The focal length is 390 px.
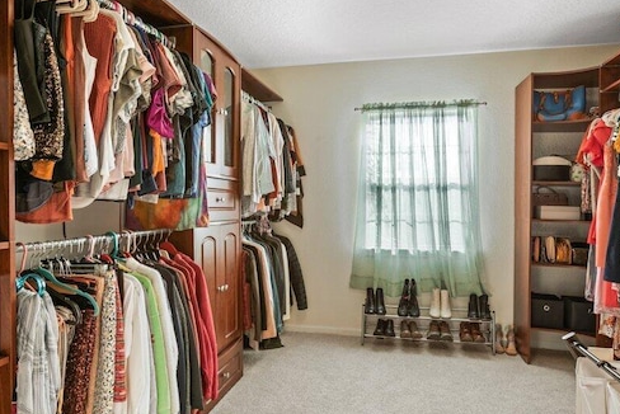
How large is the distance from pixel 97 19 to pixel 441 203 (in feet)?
9.03

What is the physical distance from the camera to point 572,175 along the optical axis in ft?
9.31

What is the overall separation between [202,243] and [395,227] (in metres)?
1.81

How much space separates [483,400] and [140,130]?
240 centimetres

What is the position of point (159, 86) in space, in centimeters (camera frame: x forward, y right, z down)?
(159, -62, -49)

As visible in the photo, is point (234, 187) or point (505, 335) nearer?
point (234, 187)

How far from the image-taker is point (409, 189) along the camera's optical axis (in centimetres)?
335

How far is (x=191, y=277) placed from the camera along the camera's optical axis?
77.2 inches

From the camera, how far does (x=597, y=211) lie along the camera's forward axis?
88.4 inches

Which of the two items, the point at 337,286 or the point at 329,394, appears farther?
the point at 337,286

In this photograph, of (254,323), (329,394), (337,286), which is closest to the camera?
(329,394)

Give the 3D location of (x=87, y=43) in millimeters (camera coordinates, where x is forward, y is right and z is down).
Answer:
(1365, -785, -577)

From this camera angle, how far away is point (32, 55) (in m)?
1.10

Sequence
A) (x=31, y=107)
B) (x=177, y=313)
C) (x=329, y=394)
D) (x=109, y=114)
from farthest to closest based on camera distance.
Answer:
1. (x=329, y=394)
2. (x=177, y=313)
3. (x=109, y=114)
4. (x=31, y=107)

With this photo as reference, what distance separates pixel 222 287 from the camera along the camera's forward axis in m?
2.43

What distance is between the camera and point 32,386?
1177 millimetres

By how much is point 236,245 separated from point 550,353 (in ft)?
8.63

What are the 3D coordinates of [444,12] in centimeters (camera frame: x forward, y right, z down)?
(250, 90, -130)

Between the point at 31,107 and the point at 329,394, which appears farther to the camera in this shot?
the point at 329,394

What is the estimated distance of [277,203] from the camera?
10.5 ft

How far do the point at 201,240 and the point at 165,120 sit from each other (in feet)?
2.61

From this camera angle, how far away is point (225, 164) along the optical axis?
2490 mm

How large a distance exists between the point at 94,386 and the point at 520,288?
295 cm
